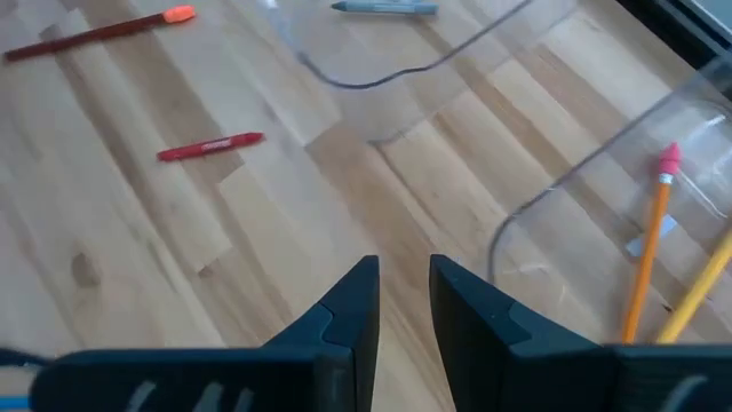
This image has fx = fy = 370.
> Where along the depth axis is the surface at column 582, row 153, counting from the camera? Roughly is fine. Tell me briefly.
Roughly 11 inches.
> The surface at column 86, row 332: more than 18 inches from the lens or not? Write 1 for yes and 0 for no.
0
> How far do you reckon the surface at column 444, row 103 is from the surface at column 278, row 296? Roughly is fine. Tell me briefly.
About 8 inches apart.
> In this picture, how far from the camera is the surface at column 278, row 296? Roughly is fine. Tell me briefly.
That's 11 inches.
